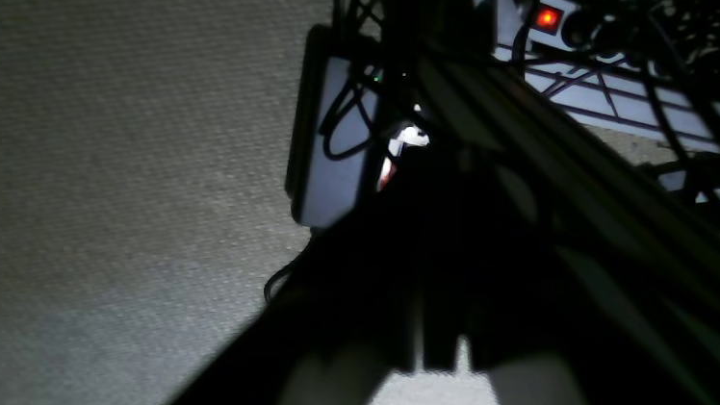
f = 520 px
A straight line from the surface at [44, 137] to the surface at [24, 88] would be two inches long.
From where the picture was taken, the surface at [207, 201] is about twenty-six inches away.
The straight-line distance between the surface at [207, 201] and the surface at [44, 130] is seven inches.
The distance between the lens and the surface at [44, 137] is twenty-five inches.
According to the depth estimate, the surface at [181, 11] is twenty-three inches from the camera.
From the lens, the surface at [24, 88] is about twenty-four inches away.
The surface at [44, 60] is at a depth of twenty-four inches.
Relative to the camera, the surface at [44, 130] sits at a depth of twenty-five inches.
